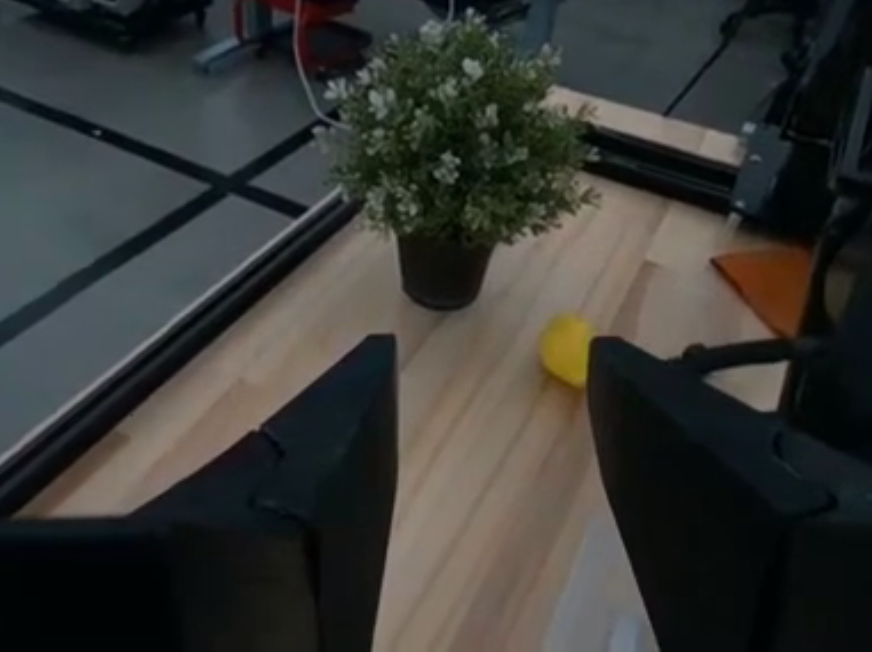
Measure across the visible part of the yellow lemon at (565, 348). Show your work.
True size ≈ 4.7 cm
Endpoints: (561, 381), (569, 317)
Size in the image = √((569 - 561)² + (381 - 317)²) = 64 px
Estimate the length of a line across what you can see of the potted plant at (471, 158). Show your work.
True size ≈ 15.8 cm
Endpoints: (394, 37), (520, 236)
Size in the image = √((520 - 394)² + (236 - 37)²) = 236 px
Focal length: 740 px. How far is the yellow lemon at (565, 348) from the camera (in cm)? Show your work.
Depth = focal length · true size / size in the image = 740 · 4.7 / 64 = 54.3 cm
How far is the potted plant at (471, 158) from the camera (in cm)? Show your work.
Depth = focal length · true size / size in the image = 740 · 15.8 / 236 = 49.5 cm
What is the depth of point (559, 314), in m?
0.600
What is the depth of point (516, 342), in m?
0.572
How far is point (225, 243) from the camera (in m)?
2.092
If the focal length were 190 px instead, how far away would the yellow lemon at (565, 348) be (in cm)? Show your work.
Depth = focal length · true size / size in the image = 190 · 4.7 / 64 = 14.0 cm
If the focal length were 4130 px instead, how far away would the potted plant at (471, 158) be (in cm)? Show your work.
Depth = focal length · true size / size in the image = 4130 · 15.8 / 236 = 276.5 cm
